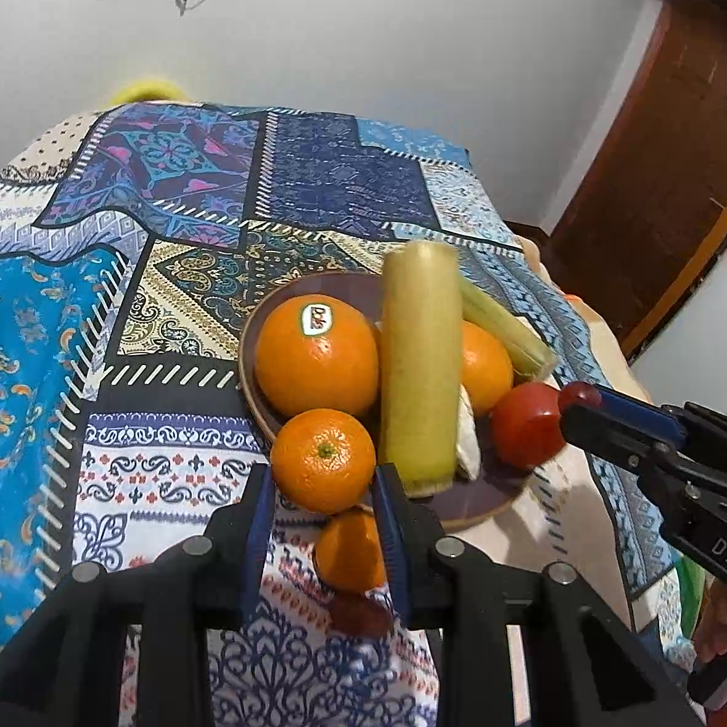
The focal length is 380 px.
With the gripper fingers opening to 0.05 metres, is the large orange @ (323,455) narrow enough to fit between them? yes
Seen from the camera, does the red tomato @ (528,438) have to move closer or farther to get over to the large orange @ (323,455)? closer
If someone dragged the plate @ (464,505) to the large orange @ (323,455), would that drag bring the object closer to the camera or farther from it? closer
